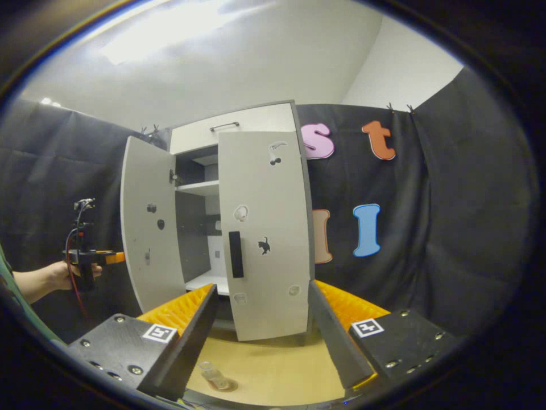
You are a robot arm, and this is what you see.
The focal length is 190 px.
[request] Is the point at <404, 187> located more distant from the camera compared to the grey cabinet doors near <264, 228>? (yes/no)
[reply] Yes.
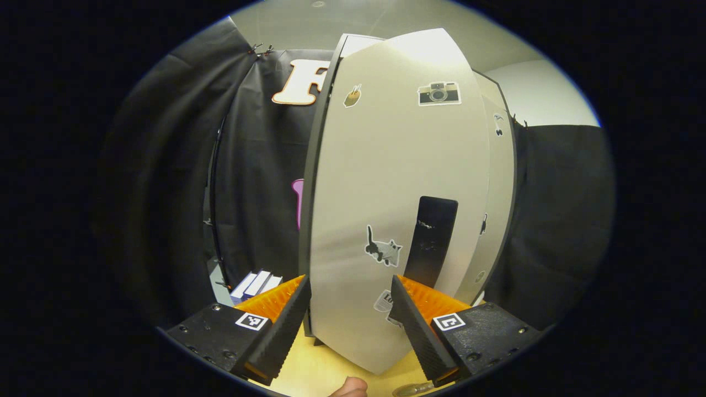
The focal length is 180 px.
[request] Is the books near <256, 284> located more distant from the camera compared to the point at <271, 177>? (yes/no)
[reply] No.
